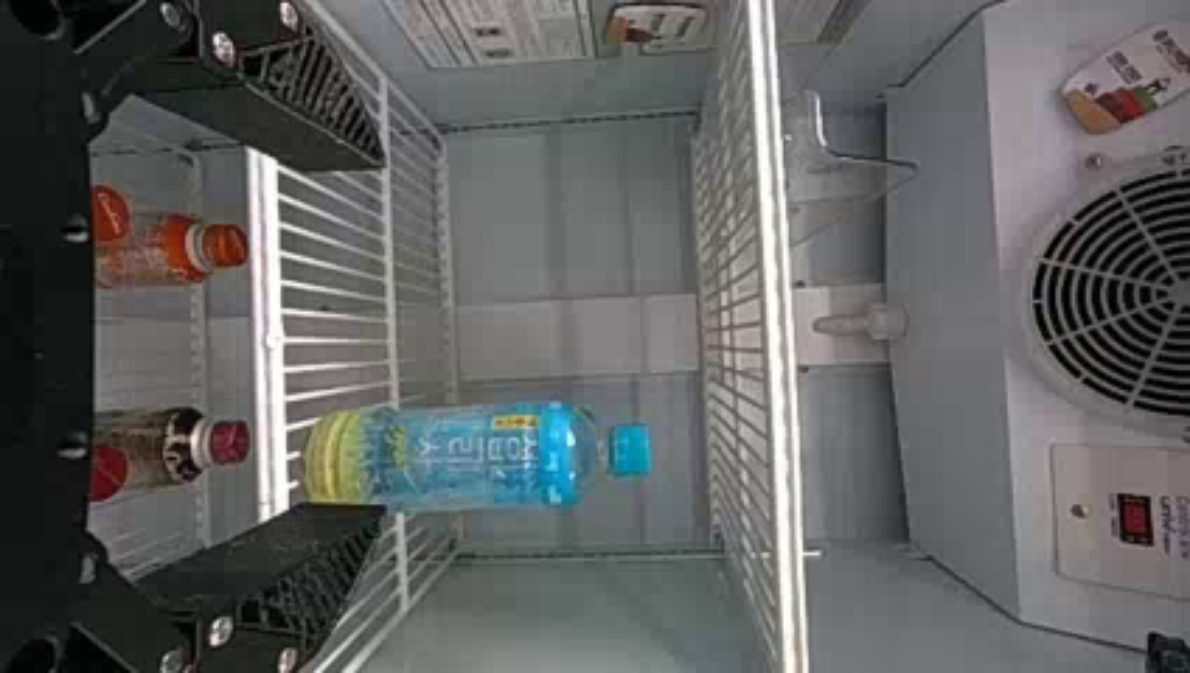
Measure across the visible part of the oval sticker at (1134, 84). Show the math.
Actual size ≈ 4.9 cm
Endpoints: (1115, 45), (1148, 110)
Apparent size = √((1148 - 1115)² + (110 - 45)²) = 73 px
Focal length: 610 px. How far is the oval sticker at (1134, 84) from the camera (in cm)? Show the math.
Depth = focal length · actual size / apparent size = 610 · 4.9 / 73 = 40.9 cm
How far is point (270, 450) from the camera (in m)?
0.337
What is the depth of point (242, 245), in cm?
54.2
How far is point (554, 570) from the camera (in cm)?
61.9
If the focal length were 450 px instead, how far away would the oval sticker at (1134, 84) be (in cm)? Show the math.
Depth = focal length · actual size / apparent size = 450 · 4.9 / 73 = 30.2 cm
